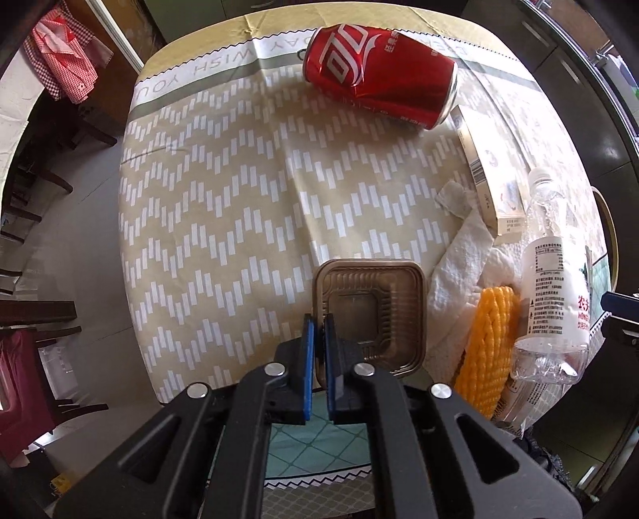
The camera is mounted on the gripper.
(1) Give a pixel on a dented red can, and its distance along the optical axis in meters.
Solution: (380, 80), 0.134 meters
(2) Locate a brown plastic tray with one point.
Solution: (371, 303)
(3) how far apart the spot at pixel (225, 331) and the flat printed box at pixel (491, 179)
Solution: That's roughly 0.227 meters.
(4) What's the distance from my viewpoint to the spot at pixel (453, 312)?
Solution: Around 0.143 meters.
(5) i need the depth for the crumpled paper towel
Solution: Around 0.152 meters.
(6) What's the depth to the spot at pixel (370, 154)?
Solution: It's 0.169 meters away.
